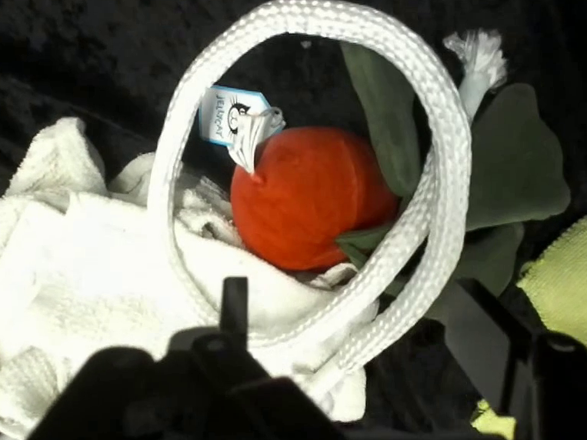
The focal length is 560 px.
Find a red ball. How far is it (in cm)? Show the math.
Location: (303, 198)
Opposite edges: (240, 234), (377, 162)
Size in the image = √((377 - 240)² + (234 - 162)²) = 155 px
True size ≈ 7.2 cm
Depth = focal length · true size / size in the image = 560 · 7.2 / 155 = 26.0 cm
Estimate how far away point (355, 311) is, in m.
0.249
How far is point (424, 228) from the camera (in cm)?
23.7
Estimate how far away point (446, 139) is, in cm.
21.4
